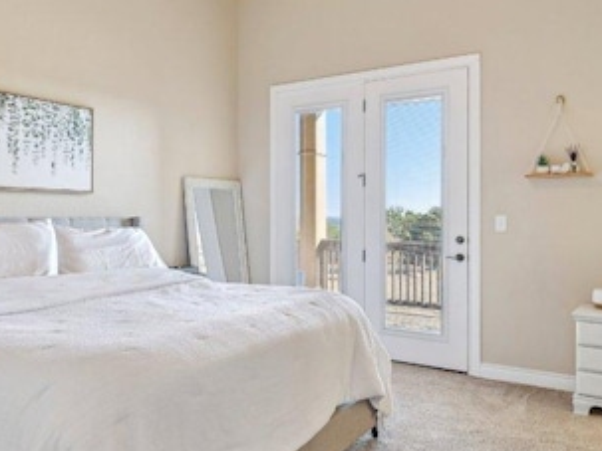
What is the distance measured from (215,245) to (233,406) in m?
3.17

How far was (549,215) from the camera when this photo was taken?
389 cm

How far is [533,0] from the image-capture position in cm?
390

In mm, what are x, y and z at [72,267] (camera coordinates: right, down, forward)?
(-1377, 247, 3263)

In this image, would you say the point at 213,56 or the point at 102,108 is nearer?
the point at 102,108

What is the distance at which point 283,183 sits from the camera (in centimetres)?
513

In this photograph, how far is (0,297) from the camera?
246cm

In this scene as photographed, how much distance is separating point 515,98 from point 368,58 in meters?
1.26

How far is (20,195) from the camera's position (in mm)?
3532

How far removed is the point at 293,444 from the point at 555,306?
2521 millimetres

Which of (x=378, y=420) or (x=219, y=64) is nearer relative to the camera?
(x=378, y=420)

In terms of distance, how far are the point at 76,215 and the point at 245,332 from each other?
2.30 metres

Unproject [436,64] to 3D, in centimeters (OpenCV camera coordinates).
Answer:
(106, -127, 428)

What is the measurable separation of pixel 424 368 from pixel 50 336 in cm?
317

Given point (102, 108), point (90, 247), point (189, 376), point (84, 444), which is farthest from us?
point (102, 108)

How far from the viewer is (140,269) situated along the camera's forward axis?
337 cm

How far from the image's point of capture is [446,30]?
4248 mm

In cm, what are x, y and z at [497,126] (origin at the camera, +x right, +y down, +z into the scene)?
(146, -74, 406)

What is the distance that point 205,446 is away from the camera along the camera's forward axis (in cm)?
178

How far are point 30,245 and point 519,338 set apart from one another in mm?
3340

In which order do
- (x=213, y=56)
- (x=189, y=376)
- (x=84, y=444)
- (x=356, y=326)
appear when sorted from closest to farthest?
(x=84, y=444) → (x=189, y=376) → (x=356, y=326) → (x=213, y=56)

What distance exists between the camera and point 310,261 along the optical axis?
16.4 ft

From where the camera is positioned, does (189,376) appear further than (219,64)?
No
